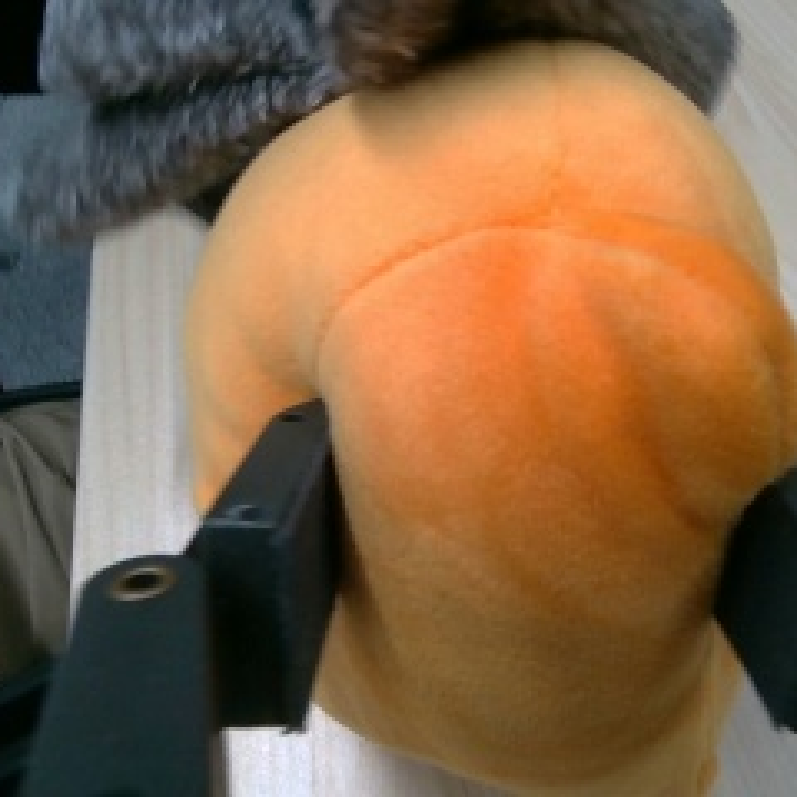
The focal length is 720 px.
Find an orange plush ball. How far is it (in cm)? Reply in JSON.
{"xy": [523, 413], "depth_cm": 7.0}
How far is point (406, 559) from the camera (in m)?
0.077
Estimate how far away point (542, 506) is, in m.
0.071
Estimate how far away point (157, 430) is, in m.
0.209
